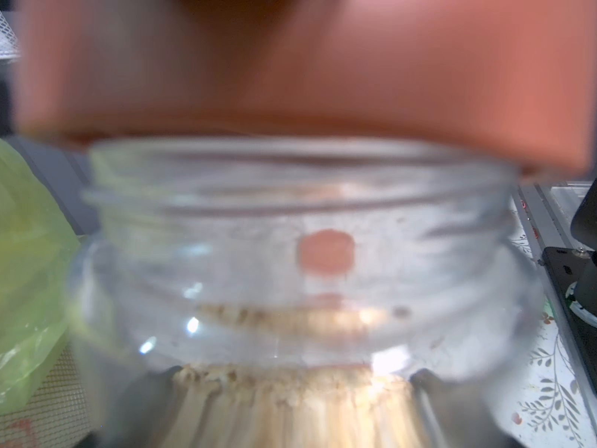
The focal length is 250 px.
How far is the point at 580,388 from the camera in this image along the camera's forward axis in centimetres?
24.0

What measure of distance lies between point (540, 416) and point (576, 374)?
64 millimetres

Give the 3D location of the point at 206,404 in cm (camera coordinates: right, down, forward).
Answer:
(-2.9, 5.2, 7.8)

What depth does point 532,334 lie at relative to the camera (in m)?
0.285

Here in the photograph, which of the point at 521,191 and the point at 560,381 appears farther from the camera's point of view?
the point at 521,191

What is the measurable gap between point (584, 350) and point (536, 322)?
4.1cm

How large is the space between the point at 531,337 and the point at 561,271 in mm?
113

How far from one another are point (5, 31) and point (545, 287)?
76.1 centimetres

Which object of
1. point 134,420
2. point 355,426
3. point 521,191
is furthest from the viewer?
point 521,191

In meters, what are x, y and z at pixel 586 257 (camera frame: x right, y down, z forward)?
(0.387, 0.042, 0.340)

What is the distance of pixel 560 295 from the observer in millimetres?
309

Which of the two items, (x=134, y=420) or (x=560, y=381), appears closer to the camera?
(x=134, y=420)

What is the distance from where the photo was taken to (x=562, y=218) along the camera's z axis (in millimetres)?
429

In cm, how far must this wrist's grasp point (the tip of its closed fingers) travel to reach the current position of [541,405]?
28.7

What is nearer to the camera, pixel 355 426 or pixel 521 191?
pixel 355 426

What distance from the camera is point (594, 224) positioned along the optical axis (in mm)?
227

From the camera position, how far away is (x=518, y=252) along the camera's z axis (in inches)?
14.97

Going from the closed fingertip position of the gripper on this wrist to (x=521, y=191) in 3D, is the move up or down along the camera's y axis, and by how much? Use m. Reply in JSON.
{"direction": "up", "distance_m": 0.111}

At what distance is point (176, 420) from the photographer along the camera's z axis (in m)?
0.064

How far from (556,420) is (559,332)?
10.1cm

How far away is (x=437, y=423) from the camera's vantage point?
62 mm

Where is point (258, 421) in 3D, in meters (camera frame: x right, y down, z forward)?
(-0.010, 0.047, 0.063)

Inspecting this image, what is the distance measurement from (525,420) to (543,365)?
0.064 m

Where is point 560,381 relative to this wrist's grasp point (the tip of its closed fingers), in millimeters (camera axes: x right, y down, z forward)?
(257, 94, 152)

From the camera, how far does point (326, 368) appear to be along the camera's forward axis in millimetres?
189

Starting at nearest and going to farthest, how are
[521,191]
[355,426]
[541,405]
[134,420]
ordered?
[134,420] < [355,426] < [541,405] < [521,191]

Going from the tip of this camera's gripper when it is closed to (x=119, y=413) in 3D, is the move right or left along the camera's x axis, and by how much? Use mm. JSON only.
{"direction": "left", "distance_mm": 41}
